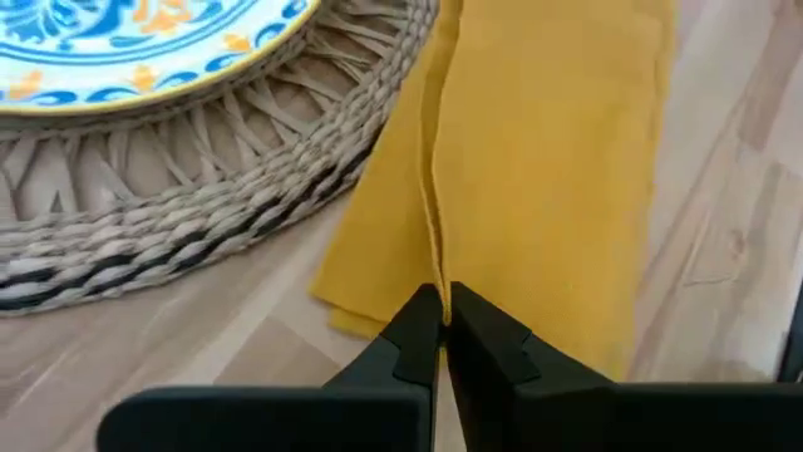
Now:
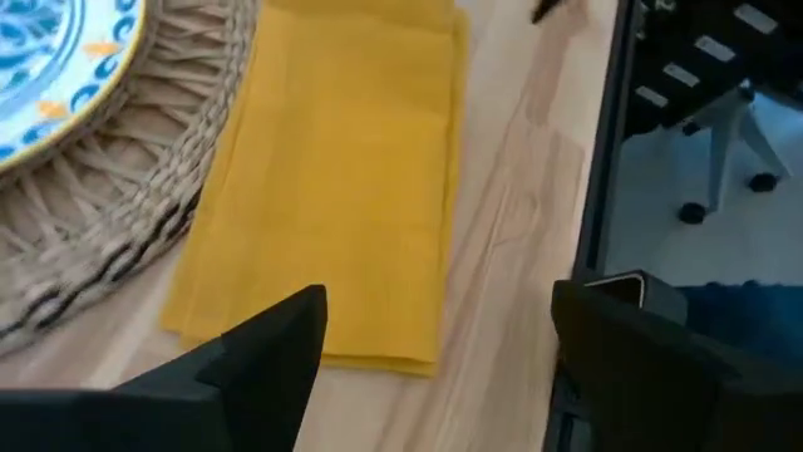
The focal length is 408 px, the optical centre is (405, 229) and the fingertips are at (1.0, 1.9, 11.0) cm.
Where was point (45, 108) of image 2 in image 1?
[230, 40]
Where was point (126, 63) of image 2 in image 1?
[315, 4]
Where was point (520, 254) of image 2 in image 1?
[717, 303]
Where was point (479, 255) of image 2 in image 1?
[667, 290]
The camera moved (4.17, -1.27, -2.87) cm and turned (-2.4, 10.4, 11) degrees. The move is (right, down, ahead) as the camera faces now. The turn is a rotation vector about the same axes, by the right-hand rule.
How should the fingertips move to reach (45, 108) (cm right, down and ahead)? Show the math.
Same point in image 1: (230, 40)
Lens distortion: small
Without the rotation = (230, 40) rotated by (2.4, -10.4, -11) degrees = (88, 46)
Parallax in y = 46 - 108 = -62 px
Pixels from centre = 46 - 229 = -183 px
Depth = (focal length * move down - pixels from centre * move ahead) / parallax = (408 * (-1.27) - (-183) * (-2.87)) / (-62) = (-518.16 - 525.21) / (-62) = -1043.37 / (-62) = 16.8 cm
Right of the camera ≈ -15.0 cm
Down from the camera ≈ -5.1 cm
Offset = (right, down, depth) - fingertips = (-15.0, -5.1, 16.8) - (1.0, 1.9, 11.0) = (-16.0, -7.0, 5.8) cm
Is that point where the fingertips would close? no
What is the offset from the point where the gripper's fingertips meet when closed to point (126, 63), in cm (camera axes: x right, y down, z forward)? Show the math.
Same point in image 1: (315, 4)
Lens distortion: small
Without the rotation = (315, 4) rotated by (2.4, -10.4, -11) degrees = (182, -5)
Parallax in y = -5 - 63 = -68 px
Pixels from centre = -5 - 229 = -234 px
Depth = (focal length * move down - pixels from centre * move ahead) / parallax = (408 * (-1.27) - (-234) * (-2.87)) / (-68) = (-518.16 - 671.58) / (-68) = -1189.74 / (-68) = 17.5 cm
Right of the camera ≈ -12.2 cm
Down from the camera ≈ -7.2 cm
Offset = (right, down, depth) - fingertips = (-12.2, -7.2, 17.5) - (1.0, 1.9, 11.0) = (-13.2, -9.1, 6.5) cm
Is that point where the fingertips would close? no
